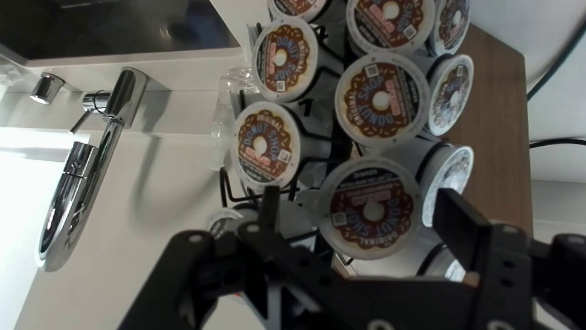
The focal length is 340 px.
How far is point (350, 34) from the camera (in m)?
0.197
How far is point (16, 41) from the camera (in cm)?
73.6
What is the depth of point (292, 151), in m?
0.176
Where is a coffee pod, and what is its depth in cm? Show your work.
Position in the image: (381, 100)
Edge pixels: (376, 148), (387, 53)
Apparent size = √((387 - 376)² + (148 - 53)²) = 96 px
True size ≈ 5.0 cm
Distance from the camera = focal length × true size / apparent size = 340 × 5.0 / 96 = 17.7 cm
